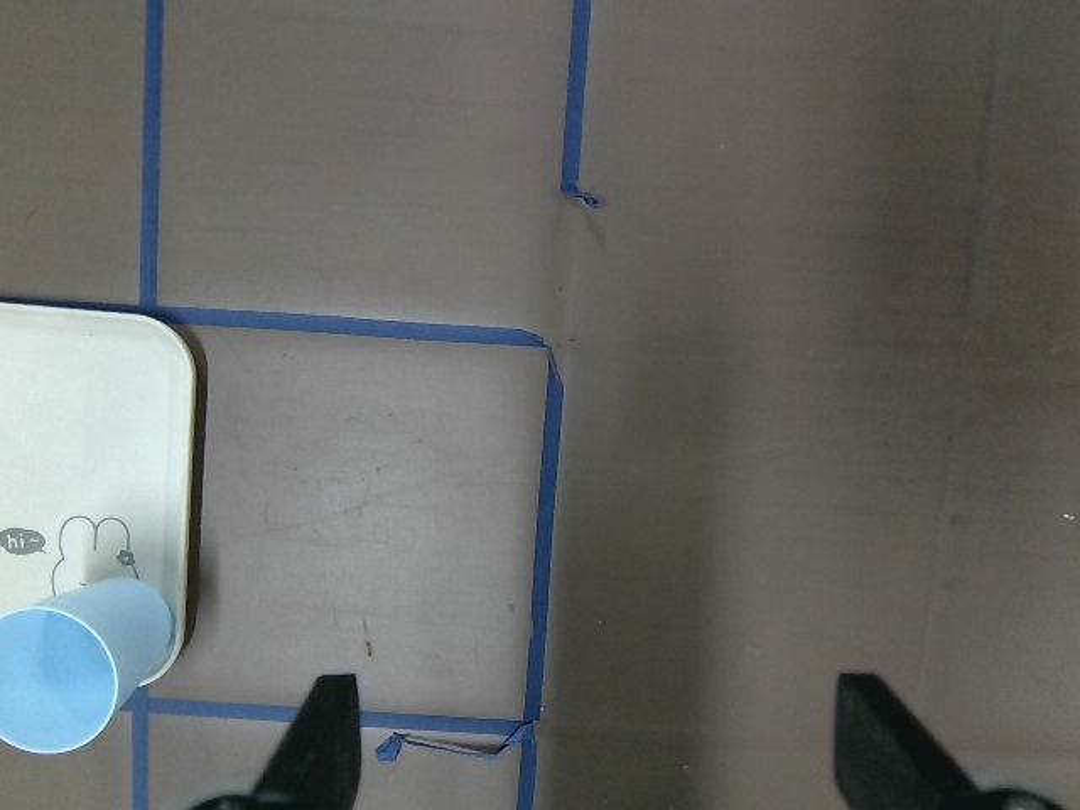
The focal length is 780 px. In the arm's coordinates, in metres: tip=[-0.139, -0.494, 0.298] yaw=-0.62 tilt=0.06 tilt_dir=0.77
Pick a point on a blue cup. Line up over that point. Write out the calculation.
Blue cup: pixel (80, 648)
Where the gripper would land: (563, 478)
Gap right in the image ≈ -0.289 m
Gap up in the image ≈ -0.093 m
Image right, in the arm's axes = (cos(yaw), sin(yaw)) = (cos(-0.62), sin(-0.62)) = (0.814, -0.581)
Image up, in the arm's axes = (-sin(yaw), cos(yaw)) = (0.581, 0.814)
Move = gap right * image right + gap up * image up = -0.289 * (0.814, -0.581) + (-0.093) * (0.581, 0.814) = (-0.289, 0.092) m
Target = tip + move = (-0.139, -0.494) + (-0.289, 0.092) = (-0.428, -0.402) m
Distance to move = sqrt((-0.289)^2 + 0.092^2) = 0.303 m
Lined up already (within 0.02 m)? 0.303 >= 0.02, so no
